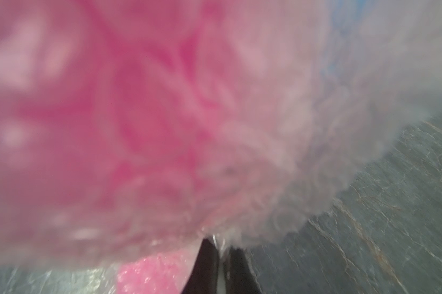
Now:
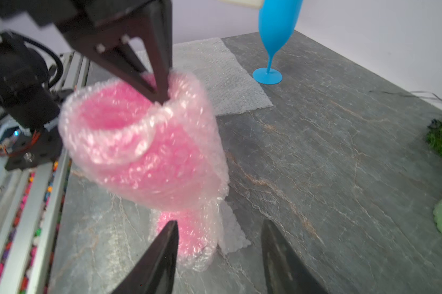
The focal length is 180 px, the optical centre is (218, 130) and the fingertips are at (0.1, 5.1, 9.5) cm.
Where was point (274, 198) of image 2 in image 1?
[330, 207]
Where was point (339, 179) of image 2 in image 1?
[425, 206]
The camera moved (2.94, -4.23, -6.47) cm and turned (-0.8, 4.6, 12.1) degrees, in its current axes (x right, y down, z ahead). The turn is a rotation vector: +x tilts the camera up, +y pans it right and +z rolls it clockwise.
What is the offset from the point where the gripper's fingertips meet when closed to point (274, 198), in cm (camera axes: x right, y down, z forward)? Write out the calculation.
In image 1: (330, 207)
Lens distortion: small
Without the rotation = (330, 207) rotated by (0.8, -4.6, -12.1) degrees = (323, 178)
Parallax in x = 323 - 274 = 49 px
Pixels from centre = 323 - 218 = 105 px
Depth = (focal length * move right - pixels from centre * move ahead) / parallax = (180 * 2.94 - 105 * (-6.47)) / 49 = (529.2 - (-679.35)) / 49 = 1208.55 / 49 = 24.7 cm
Right of the camera ~ 7.7 cm
Down from the camera ~ 8.7 cm
From the fingertips = (right, down, depth) - fingertips = (7.7, 8.7, 24.7) - (0.1, 5.1, 9.5) = (7.6, 3.6, 15.2) cm
Between the fingers? no
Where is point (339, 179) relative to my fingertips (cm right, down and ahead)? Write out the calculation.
In image 1: (425, 206)
Lens distortion: small
Without the rotation = (425, 206) rotated by (0.8, -4.6, -12.1) degrees = (403, 157)
Parallax in x = 403 - 339 = 64 px
Pixels from centre = 403 - 218 = 185 px
Depth = (focal length * move right - pixels from centre * move ahead) / parallax = (180 * 2.94 - 185 * (-6.47)) / 64 = (529.2 - (-1196.95)) / 64 = 1726.15 / 64 = 27.0 cm
Right of the camera ~ 18.1 cm
Down from the camera ~ 6.9 cm
From the fingertips = (right, down, depth) - fingertips = (18.1, 6.9, 27.0) - (0.1, 5.1, 9.5) = (18.0, 1.8, 17.5) cm
Between the fingers? no
